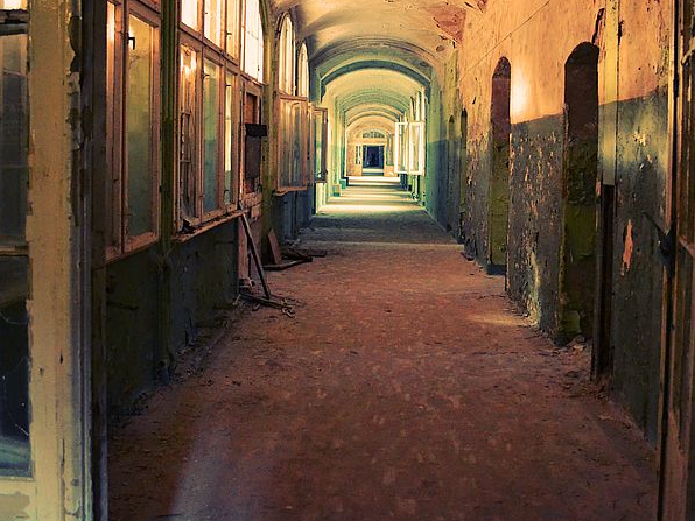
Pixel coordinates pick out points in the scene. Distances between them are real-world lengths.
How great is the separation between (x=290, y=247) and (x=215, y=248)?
5032 millimetres

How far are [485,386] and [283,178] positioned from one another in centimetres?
623

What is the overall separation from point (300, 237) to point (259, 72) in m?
4.96

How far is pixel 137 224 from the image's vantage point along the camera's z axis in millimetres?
4907

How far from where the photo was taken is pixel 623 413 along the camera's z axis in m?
4.60

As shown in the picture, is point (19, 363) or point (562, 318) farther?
point (562, 318)

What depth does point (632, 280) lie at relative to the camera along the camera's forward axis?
4.55 m

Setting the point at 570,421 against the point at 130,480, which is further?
the point at 570,421

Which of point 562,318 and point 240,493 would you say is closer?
point 240,493

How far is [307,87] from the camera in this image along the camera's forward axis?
15236mm

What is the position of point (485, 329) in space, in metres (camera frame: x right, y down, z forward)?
(1.20, 0.60, 6.91)

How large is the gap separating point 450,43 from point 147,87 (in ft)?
32.1

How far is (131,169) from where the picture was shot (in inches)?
195

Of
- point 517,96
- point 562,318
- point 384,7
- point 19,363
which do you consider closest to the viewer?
point 19,363

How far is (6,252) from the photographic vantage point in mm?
2317

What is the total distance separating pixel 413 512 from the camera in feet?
10.7

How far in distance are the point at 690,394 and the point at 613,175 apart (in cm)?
279

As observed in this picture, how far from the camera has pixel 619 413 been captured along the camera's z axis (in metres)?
4.63

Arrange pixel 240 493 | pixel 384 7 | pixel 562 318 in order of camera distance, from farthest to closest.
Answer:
pixel 384 7, pixel 562 318, pixel 240 493

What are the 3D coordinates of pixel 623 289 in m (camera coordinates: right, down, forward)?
(1.64, 0.17, 4.73)

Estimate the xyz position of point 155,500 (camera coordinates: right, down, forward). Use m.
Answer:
(-0.80, 1.00, 3.37)

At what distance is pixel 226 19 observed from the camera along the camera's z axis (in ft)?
23.3

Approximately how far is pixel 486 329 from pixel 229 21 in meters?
3.74
